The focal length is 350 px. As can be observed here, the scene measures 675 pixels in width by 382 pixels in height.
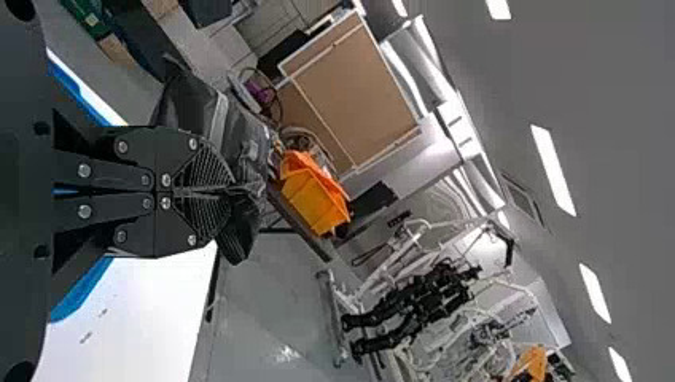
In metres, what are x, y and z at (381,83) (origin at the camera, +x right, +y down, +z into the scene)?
(0.385, -1.065, 3.471)

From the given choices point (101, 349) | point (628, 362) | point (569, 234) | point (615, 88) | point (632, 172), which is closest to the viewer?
point (101, 349)

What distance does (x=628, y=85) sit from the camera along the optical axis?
223.1cm

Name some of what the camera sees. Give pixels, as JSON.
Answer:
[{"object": "package", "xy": [209, 109]}]

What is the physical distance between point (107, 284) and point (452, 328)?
16.257ft

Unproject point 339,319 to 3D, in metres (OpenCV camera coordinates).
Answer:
(-0.027, 1.156, 3.071)

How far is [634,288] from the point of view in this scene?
12.479ft

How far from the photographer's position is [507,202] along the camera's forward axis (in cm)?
554.1

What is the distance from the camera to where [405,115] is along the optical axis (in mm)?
3620

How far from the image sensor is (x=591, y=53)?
233.0cm

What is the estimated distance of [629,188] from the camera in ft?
9.316

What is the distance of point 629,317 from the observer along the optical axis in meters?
4.379

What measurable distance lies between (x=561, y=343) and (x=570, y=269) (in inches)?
110.52

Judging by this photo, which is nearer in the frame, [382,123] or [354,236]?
[382,123]

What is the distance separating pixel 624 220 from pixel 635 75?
163.9 centimetres

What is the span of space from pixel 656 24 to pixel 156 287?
101.82 inches

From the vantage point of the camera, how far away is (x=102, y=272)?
34.1 cm

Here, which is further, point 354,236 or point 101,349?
point 354,236
